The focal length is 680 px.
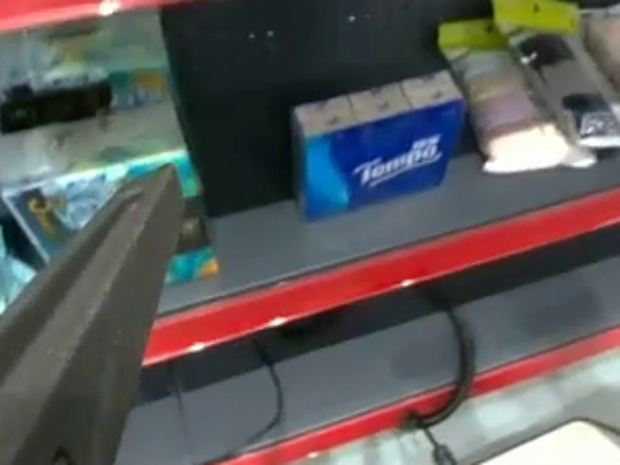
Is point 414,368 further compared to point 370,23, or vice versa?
point 414,368

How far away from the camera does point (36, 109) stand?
54.7 centimetres

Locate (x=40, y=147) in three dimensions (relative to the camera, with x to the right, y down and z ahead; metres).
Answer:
(-0.196, -0.063, 0.531)

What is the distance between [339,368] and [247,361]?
136mm

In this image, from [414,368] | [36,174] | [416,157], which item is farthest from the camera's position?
[414,368]

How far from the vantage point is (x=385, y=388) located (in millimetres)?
1015

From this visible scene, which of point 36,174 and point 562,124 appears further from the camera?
point 562,124

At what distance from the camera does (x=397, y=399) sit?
3.300ft

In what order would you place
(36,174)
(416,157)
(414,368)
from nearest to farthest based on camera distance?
(36,174)
(416,157)
(414,368)

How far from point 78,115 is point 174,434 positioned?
58.2cm

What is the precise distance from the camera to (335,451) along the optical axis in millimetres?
1041

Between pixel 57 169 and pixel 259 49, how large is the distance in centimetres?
33.4

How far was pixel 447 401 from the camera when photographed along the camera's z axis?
3.339 ft

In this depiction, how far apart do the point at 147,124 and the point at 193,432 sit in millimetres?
581

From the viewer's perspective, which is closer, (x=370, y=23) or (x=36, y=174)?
(x=36, y=174)

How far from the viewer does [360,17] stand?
792 mm

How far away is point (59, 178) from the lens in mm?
522

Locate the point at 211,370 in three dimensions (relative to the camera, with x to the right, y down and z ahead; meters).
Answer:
(-0.140, 0.202, 1.035)

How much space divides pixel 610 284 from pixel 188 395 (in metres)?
0.687

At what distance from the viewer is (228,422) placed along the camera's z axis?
3.283 ft

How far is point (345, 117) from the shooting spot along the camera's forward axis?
61.8 centimetres

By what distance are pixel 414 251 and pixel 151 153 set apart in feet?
0.961

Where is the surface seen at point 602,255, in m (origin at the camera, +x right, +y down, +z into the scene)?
(0.494, 0.040, 1.113)
